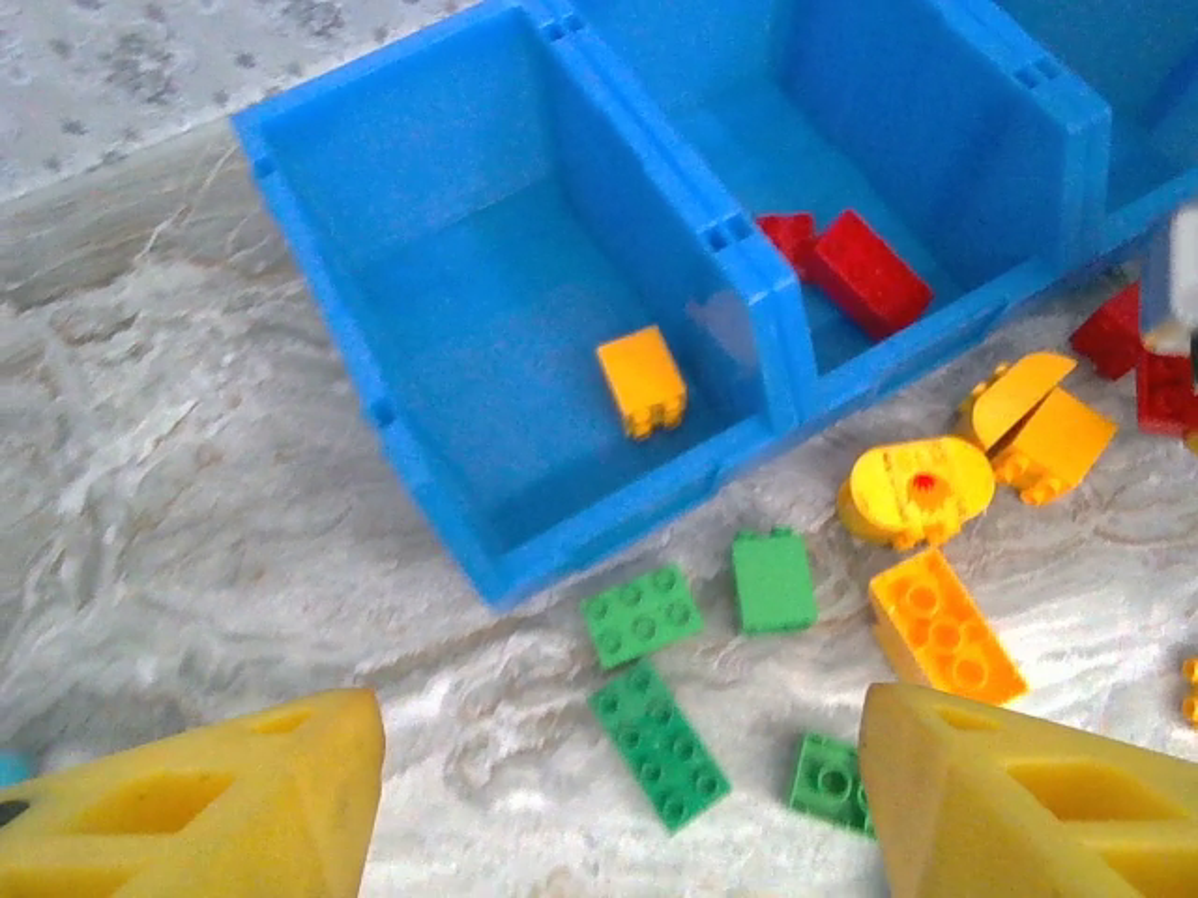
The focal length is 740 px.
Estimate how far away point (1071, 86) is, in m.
0.30
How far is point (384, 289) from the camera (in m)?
0.41
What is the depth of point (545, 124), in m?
0.39
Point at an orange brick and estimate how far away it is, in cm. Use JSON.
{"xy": [946, 627], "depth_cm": 29.3}
